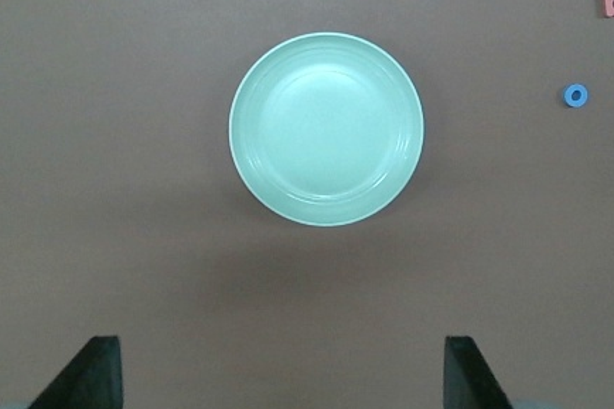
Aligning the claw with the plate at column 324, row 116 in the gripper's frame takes 0.6 inches right and 2.0 inches up.
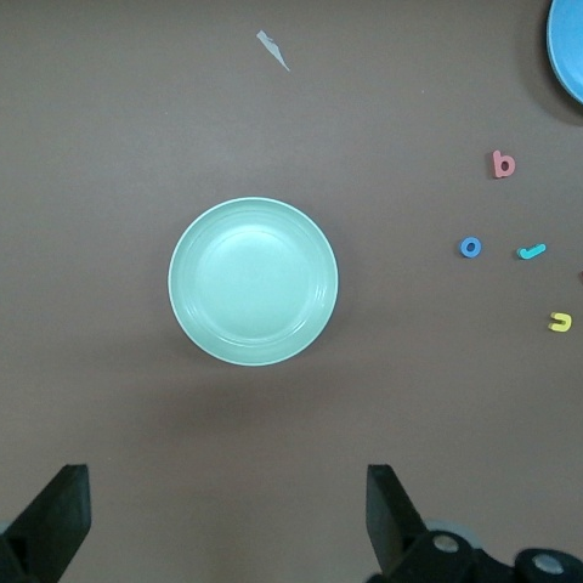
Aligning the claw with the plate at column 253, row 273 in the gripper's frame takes 0.1 inches right and 2.1 inches up.
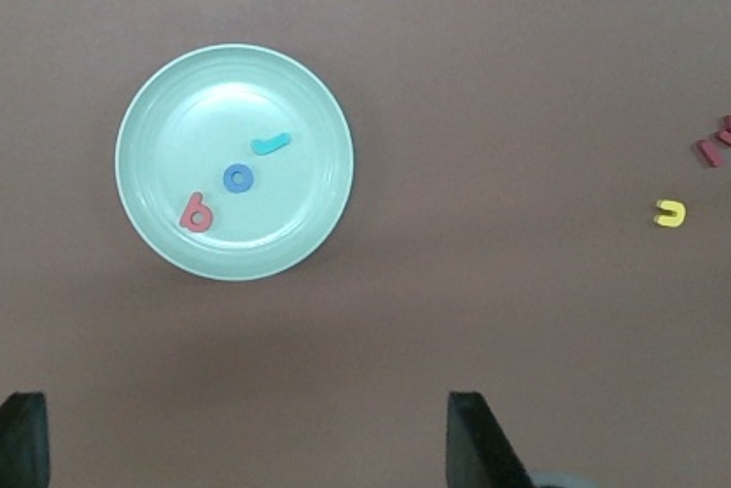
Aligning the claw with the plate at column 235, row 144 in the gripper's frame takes 1.6 inches left and 1.2 inches up.
